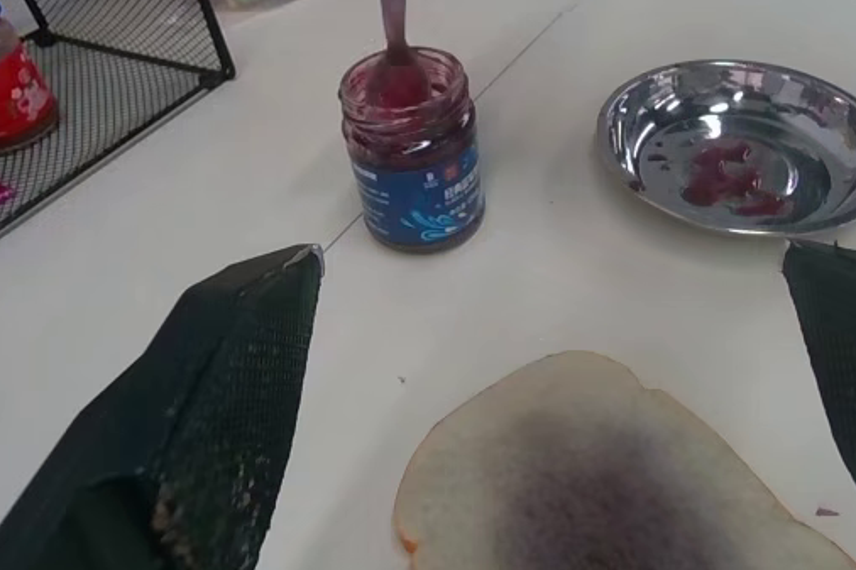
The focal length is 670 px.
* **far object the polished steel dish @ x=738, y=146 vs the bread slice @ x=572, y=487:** The polished steel dish.
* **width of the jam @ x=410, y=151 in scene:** 52 millimeters.
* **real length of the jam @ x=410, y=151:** 82 millimeters.
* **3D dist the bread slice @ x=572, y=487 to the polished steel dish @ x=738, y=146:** 209 millimeters.
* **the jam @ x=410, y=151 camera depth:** 271 millimeters.
